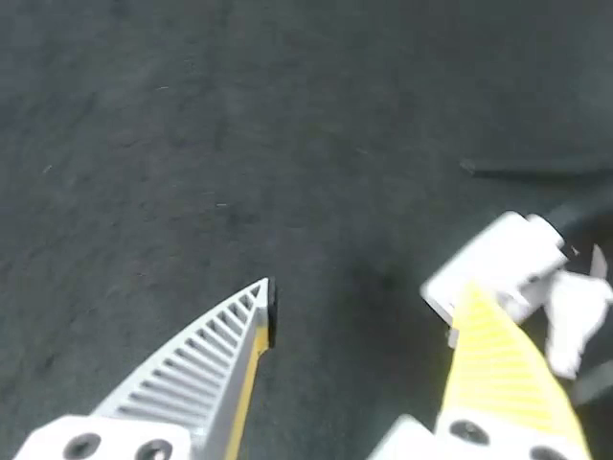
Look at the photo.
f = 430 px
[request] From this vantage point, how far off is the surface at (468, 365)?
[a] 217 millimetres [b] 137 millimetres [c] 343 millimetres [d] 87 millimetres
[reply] [d]
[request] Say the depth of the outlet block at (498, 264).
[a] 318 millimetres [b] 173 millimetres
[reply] [b]
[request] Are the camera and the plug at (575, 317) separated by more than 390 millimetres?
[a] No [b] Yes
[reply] [a]
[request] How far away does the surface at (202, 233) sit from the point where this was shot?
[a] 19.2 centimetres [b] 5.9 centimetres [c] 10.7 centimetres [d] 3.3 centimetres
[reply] [a]
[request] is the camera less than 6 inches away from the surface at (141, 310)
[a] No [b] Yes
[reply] [a]
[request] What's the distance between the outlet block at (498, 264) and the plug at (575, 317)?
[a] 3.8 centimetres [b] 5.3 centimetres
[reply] [a]
